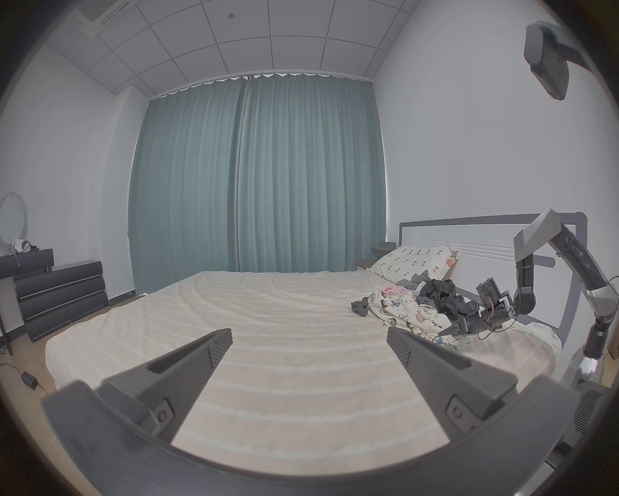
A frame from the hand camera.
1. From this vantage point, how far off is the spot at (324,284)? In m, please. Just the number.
1.148
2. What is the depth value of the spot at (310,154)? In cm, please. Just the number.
170.8
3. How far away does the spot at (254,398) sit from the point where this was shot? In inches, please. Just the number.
11.1
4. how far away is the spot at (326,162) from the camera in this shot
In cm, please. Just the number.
173.3
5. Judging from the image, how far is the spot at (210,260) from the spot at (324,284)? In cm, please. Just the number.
133.0
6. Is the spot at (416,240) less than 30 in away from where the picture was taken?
No.
